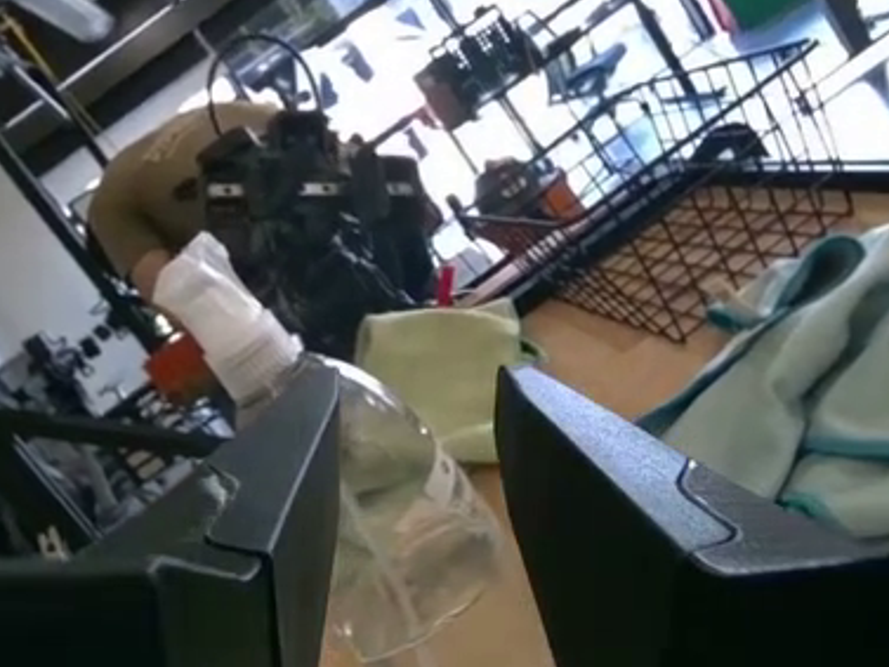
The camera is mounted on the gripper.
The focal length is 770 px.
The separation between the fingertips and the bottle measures 0.195 meters.
